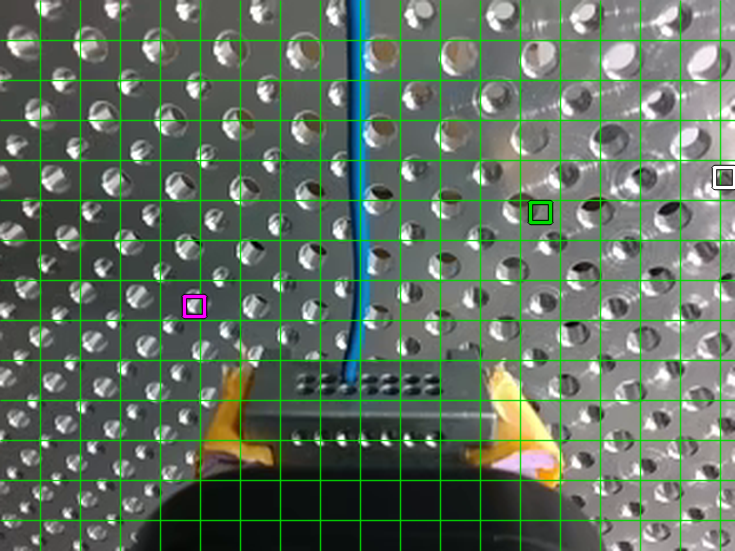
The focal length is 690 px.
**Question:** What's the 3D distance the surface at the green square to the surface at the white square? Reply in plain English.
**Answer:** approx 4.7 cm

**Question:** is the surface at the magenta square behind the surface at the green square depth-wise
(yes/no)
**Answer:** yes

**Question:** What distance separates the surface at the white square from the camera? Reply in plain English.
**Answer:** Somewhere near 18.6 cm.

